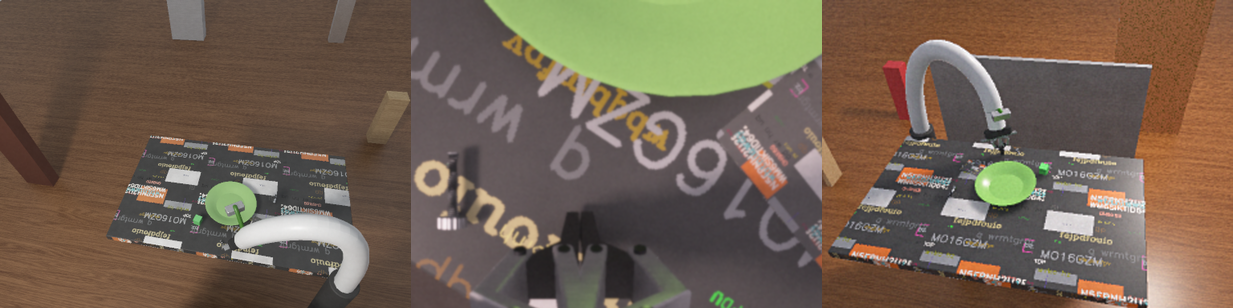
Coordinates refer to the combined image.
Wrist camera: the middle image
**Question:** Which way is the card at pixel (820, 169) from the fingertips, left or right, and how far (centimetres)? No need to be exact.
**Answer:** 11 cm right

